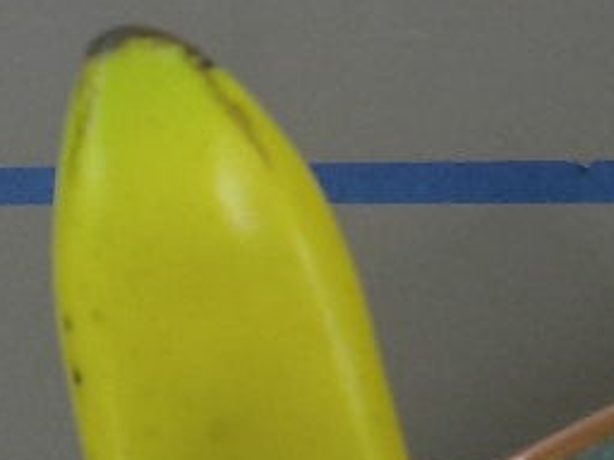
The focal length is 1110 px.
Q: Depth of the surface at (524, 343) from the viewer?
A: 0.265 metres, roughly.
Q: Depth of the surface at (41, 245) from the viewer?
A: 0.284 metres, roughly.
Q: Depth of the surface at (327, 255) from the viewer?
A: 0.129 metres, roughly.
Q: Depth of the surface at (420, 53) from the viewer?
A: 0.273 metres, roughly.
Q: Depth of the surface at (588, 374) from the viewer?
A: 0.262 metres, roughly.
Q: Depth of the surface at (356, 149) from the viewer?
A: 0.274 metres, roughly.
